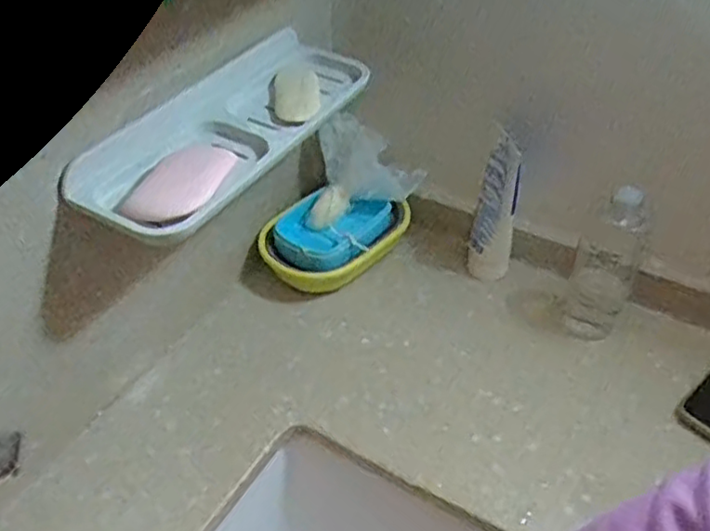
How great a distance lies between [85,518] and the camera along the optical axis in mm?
465

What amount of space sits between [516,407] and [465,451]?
6.1 centimetres

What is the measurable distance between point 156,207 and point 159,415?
0.19 metres

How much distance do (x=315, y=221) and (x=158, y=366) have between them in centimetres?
19.7

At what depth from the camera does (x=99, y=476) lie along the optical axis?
1.603ft

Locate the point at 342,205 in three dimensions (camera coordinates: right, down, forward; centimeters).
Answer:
(-1.2, -5.8, 64.2)

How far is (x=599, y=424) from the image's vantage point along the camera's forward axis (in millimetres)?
521

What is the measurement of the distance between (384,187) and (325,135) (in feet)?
0.25

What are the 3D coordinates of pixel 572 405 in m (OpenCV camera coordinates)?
(0.174, 0.112, 0.531)

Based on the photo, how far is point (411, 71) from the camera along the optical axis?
63.2 centimetres

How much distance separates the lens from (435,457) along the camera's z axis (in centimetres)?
50.1

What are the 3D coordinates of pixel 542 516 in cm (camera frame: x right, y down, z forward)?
(13.1, 17.6, 46.4)

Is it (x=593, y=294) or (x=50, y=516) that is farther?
(x=593, y=294)

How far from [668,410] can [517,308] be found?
0.15m

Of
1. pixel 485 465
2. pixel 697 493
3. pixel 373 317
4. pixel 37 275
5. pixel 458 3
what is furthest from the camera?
pixel 373 317

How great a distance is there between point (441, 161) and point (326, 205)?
123 millimetres

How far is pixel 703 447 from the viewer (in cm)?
49.2

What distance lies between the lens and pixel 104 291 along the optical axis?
489 millimetres

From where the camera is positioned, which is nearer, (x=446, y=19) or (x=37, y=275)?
(x=37, y=275)

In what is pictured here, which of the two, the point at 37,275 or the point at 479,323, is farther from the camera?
the point at 479,323

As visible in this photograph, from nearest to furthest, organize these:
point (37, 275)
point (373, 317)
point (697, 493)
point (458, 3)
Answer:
1. point (697, 493)
2. point (37, 275)
3. point (458, 3)
4. point (373, 317)

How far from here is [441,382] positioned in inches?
21.90

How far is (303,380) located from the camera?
550 millimetres
